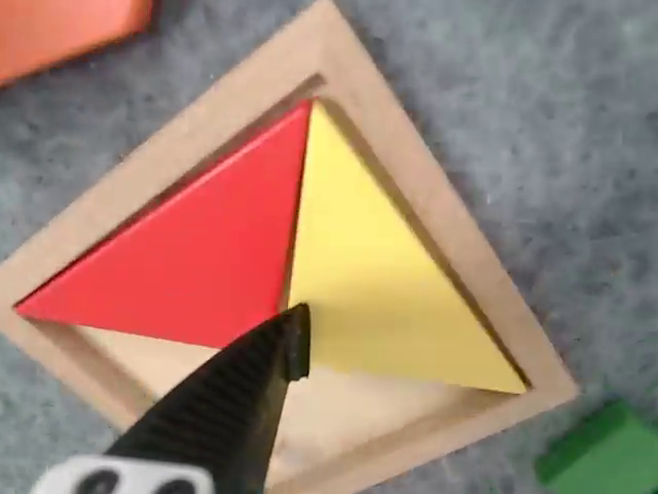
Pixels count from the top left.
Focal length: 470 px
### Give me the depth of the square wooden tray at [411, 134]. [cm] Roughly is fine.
about 11 centimeters

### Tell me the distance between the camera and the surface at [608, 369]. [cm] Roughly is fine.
about 15 centimeters

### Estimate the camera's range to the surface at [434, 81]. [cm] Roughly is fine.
about 11 centimeters

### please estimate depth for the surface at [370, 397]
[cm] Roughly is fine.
about 15 centimeters

